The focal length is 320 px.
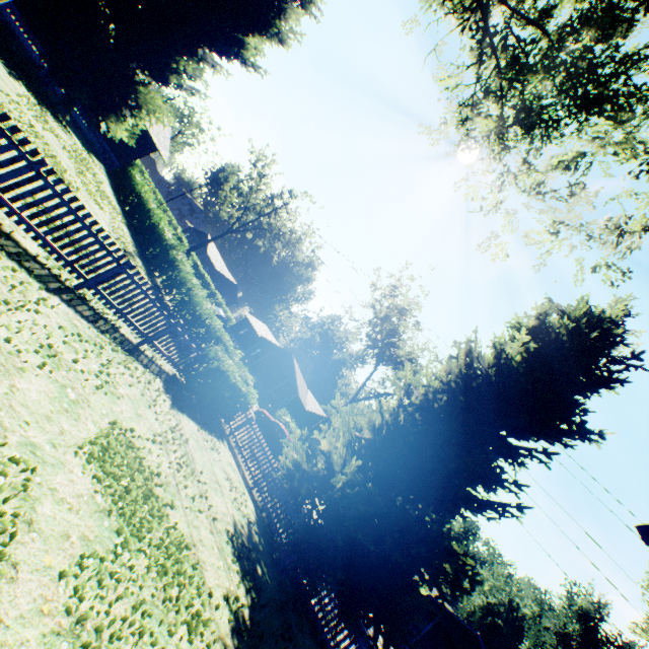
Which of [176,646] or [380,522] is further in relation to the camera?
[380,522]

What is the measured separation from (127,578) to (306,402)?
42532 mm

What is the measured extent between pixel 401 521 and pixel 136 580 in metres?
6.73

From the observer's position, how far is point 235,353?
591 inches

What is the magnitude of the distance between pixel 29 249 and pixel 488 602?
59.7 metres

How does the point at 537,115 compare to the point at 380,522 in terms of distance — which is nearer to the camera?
the point at 537,115

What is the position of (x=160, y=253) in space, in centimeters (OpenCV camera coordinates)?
(-1007, -440, 1995)

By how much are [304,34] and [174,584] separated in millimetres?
31128

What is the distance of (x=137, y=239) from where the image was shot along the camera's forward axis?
2112cm

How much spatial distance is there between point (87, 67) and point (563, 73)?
1014 inches

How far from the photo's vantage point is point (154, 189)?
77625mm

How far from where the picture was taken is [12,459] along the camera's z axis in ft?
11.6

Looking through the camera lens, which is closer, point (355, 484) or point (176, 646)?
point (176, 646)

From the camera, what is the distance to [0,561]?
9.50 feet

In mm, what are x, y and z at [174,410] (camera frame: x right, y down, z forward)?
(-4365, 2500, 9469)

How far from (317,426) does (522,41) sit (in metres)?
29.6

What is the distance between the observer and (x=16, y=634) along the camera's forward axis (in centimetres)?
271

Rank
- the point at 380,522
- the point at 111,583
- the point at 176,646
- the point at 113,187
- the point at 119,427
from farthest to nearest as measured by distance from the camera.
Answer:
the point at 113,187 → the point at 380,522 → the point at 119,427 → the point at 176,646 → the point at 111,583

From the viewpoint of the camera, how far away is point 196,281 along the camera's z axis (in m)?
19.4

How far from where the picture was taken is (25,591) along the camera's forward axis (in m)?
2.96

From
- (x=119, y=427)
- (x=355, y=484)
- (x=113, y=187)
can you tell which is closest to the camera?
(x=119, y=427)

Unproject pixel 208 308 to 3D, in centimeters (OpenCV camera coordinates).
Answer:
(-599, -81, 1673)

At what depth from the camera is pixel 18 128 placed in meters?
5.55
